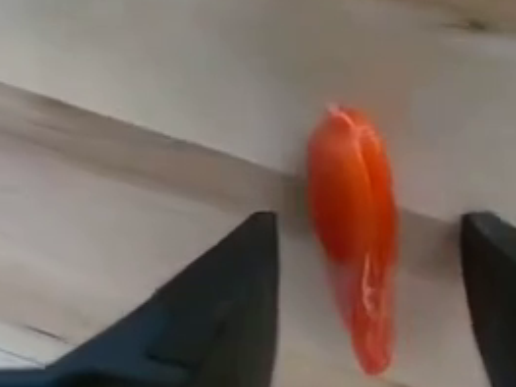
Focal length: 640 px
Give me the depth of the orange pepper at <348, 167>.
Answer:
Approximately 10.1 cm.
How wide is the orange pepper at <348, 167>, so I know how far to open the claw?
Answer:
About 1.2 cm across.
